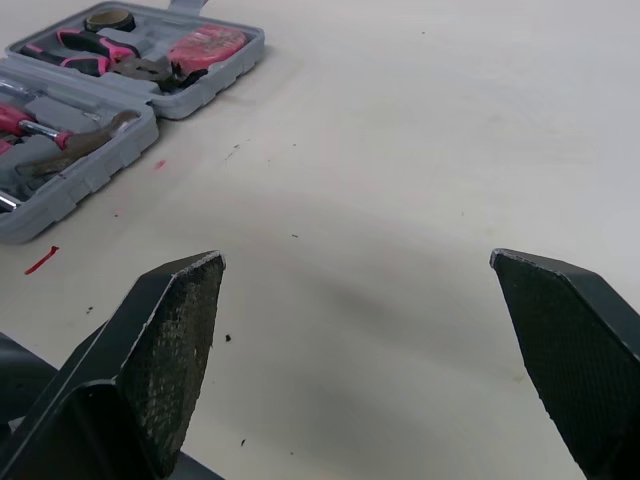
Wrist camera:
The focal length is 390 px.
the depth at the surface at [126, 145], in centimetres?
23.7 cm.
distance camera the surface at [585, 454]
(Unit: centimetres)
6.6 cm.
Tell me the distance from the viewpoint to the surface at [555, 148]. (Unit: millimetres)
242 mm.
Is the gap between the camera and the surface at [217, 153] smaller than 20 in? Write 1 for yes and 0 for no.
1
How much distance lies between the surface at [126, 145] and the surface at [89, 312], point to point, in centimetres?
10.7 cm.
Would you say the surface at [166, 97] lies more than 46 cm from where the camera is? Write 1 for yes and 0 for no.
0
